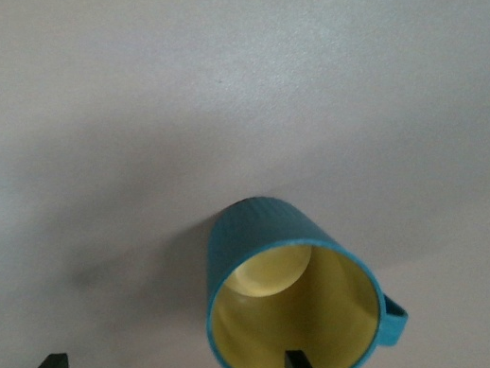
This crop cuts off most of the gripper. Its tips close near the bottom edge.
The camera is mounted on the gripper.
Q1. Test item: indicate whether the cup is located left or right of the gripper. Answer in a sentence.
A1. In this image, the cup sits on the gripper's right.

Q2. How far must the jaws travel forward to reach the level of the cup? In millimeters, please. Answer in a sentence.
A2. Moving straight along its axis, the tool tip reaches the level of the cup after 102 mm.

